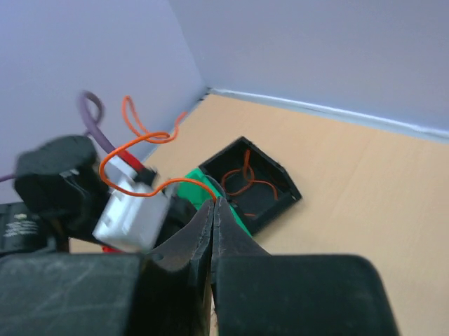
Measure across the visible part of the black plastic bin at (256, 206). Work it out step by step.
True size ≈ 17.8 cm
Opposite edges: (225, 147), (278, 214)
Apparent size = √((278 - 225)² + (214 - 147)²) = 85 px
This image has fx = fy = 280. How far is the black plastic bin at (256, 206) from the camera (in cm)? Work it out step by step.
Depth = focal length × true size / apparent size = 280 × 17.8 / 85 = 58.6 cm
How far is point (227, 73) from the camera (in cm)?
82.3
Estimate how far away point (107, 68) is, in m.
0.67
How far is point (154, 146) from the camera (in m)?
0.83
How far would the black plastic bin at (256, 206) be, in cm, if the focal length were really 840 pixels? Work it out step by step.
Depth = focal length × true size / apparent size = 840 × 17.8 / 85 = 175.9 cm
